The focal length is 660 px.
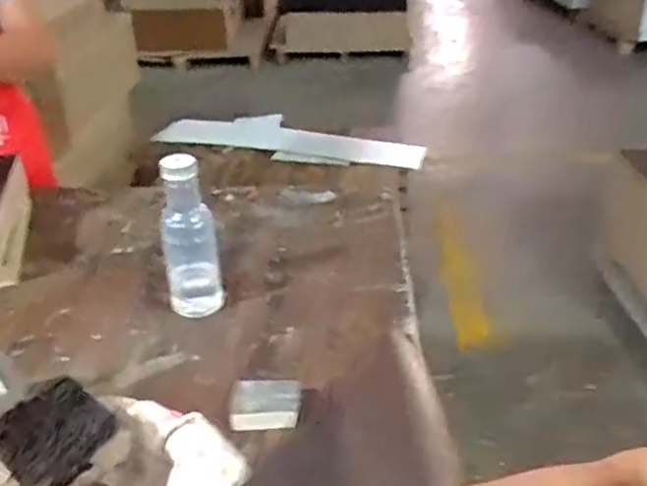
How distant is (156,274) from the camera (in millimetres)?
963

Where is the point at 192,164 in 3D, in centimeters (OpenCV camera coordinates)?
(-16.0, -9.5, 79.9)

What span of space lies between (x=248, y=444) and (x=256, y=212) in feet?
1.652

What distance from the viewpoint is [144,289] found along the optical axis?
37.03 inches

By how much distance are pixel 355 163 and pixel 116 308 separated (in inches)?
68.60

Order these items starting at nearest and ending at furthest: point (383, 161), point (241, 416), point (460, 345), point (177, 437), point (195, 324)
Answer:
point (177, 437), point (241, 416), point (195, 324), point (460, 345), point (383, 161)

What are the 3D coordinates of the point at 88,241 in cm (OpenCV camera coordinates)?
(-38.1, -0.2, 106.4)

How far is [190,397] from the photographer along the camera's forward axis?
0.733m

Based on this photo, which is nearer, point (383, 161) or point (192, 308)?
point (192, 308)

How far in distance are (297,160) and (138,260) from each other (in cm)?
166.9

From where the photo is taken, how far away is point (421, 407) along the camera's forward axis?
21.0 cm

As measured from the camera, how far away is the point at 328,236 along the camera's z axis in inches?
43.09

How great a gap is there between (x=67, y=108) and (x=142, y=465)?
2.535 meters

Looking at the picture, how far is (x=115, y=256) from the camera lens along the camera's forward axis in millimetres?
1035

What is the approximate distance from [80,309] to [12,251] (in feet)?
0.470

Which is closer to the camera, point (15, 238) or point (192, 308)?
point (192, 308)

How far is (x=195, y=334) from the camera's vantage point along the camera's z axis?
33.65 inches

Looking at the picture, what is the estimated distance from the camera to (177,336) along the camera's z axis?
2.768 feet

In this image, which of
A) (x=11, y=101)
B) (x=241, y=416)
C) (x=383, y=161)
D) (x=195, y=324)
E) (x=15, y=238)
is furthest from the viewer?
(x=383, y=161)

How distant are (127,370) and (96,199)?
1.604ft

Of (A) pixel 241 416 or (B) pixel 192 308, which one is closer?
(A) pixel 241 416

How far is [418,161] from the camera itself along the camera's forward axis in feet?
8.053

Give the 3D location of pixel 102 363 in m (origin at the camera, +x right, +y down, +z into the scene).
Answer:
(-0.270, 0.147, 0.802)
